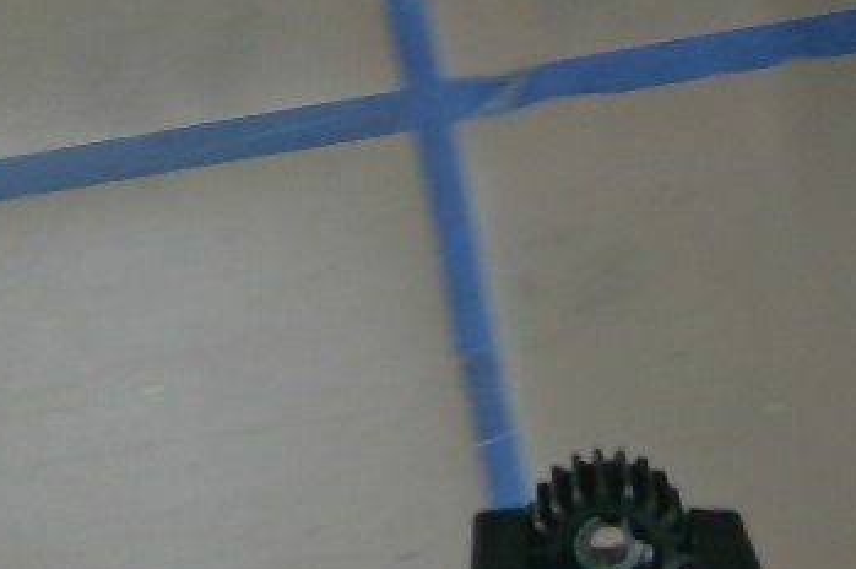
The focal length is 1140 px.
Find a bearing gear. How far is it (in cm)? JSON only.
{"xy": [611, 557], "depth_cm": 14.2}
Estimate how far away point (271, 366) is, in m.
0.280
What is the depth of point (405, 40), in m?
0.265
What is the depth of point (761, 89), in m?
0.265
